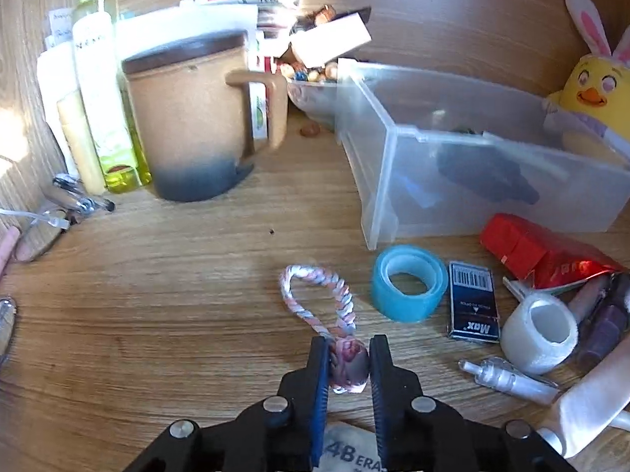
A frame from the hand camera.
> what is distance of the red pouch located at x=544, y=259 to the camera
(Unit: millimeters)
Approximately 140mm.
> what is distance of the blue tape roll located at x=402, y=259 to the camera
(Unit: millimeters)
Approximately 162mm.
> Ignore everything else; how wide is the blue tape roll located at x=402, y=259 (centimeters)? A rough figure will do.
About 4cm.
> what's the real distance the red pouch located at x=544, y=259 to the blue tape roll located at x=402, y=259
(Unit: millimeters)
Roughly 79mm.
